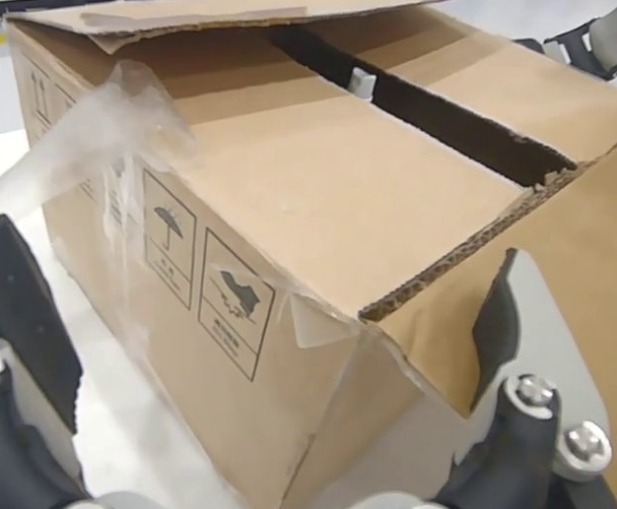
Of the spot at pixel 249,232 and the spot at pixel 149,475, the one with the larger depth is the spot at pixel 149,475.
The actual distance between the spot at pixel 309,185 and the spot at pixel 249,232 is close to 3 cm.
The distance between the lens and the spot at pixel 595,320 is 14 cm.
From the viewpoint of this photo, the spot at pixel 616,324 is 14 cm away.
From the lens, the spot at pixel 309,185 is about 17 cm away.
